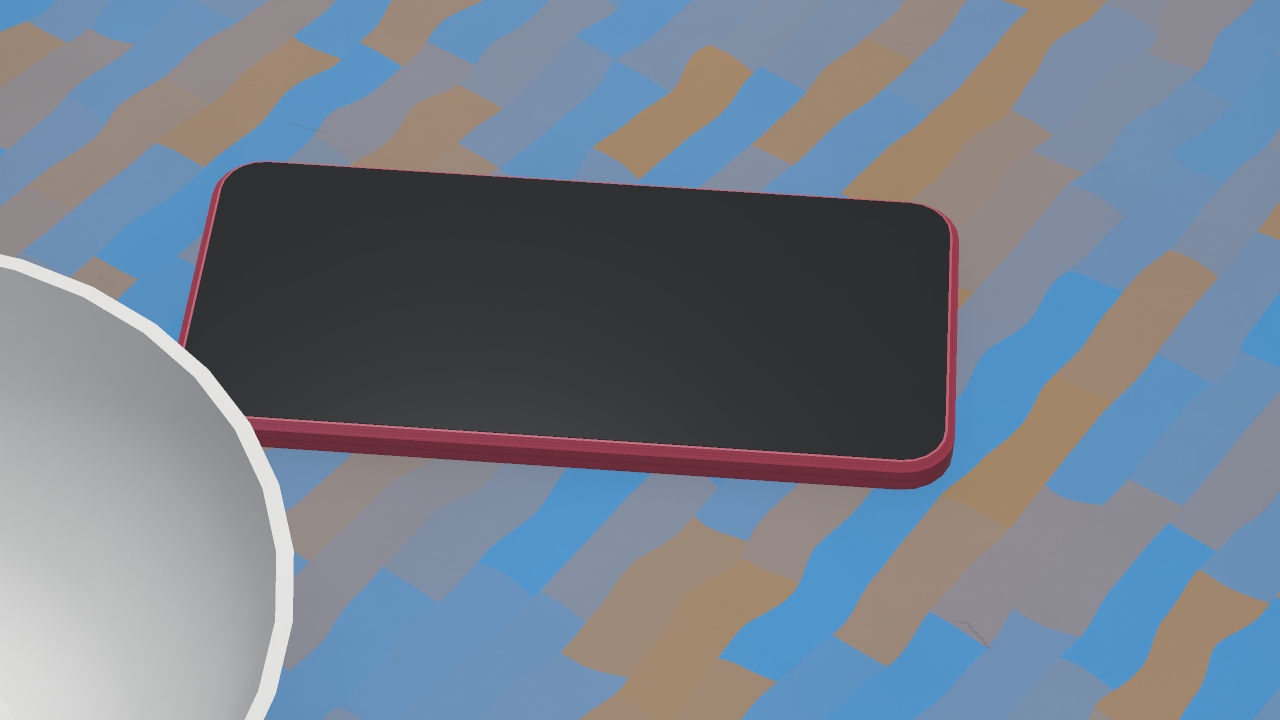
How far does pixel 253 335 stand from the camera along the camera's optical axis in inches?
27.23

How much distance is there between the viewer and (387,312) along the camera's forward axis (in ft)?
2.29

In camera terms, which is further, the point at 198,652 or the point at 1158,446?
the point at 1158,446

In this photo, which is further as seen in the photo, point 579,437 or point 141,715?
point 579,437

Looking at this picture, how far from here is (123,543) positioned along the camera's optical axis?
0.64 m

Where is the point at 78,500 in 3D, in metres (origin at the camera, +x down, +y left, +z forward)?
(0.026, 0.104, 0.644)

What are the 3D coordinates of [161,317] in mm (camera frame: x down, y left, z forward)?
(-9, 97, 706)

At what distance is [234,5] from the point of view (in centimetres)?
77.1

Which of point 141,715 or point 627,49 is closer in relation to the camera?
point 141,715

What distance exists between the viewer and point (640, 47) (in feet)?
2.50

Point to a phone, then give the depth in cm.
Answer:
(581, 323), 69.5 cm

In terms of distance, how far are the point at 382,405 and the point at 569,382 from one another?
37mm

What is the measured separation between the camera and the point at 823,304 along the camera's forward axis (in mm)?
699

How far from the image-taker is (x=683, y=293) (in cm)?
70.1

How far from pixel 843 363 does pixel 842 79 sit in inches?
3.64

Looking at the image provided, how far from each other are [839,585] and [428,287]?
107 mm

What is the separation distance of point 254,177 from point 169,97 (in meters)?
0.04

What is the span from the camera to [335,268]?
27.74 inches
